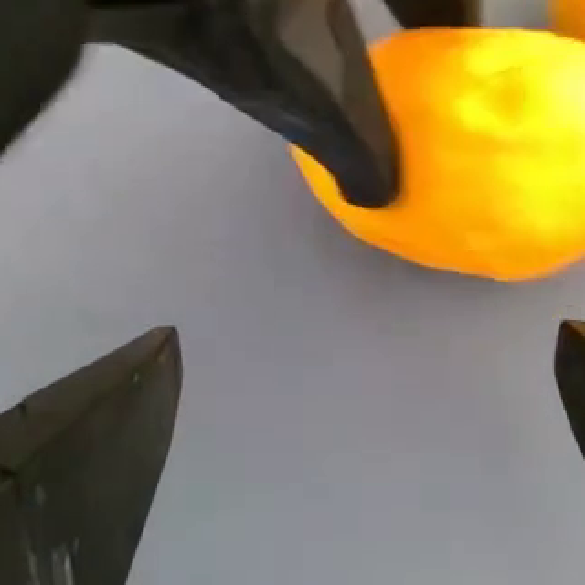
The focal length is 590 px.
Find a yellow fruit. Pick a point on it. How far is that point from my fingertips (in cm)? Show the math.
Where the fingertips would meet: pixel (360, 355), depth: about 10.9 cm
Yellow fruit: pixel (520, 112), depth: about 11.2 cm
Ahead = object depth - fingertip depth = 11.2 - 10.9 = 0.3 cm
Right of the fingertips: about 3.1 cm
Down from the fingertips: about -4.5 cm
Distance = sqrt(ahead^2 + right^2 + down^2) = sqrt(0.3^2 + 3.1^2 + (-4.5)^2) = 5.5 cm
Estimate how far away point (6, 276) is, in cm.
15.6
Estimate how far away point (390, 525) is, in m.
0.142
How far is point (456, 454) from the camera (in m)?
0.147
